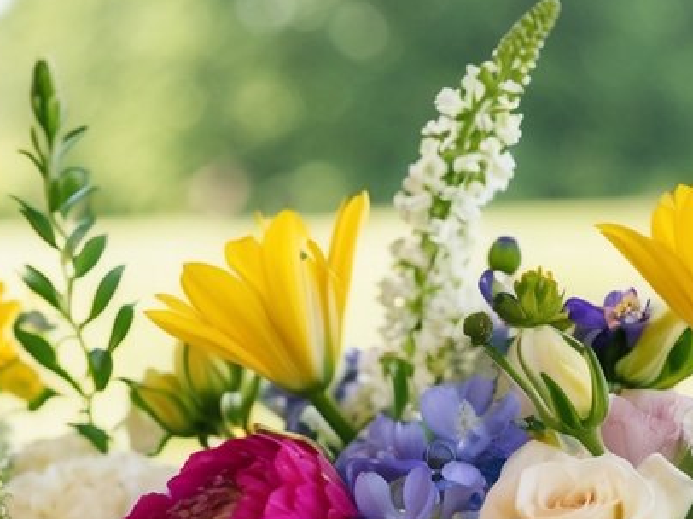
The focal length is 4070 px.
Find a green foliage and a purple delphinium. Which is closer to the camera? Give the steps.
Green foliage: pixel (72, 267), depth: about 133.4 cm
Purple delphinium: pixel (413, 514), depth: about 119.1 cm
Compare the depths: 119.1 < 133.4
Answer: purple delphinium
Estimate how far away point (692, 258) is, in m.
1.184
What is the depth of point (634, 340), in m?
1.246
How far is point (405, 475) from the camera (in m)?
1.199
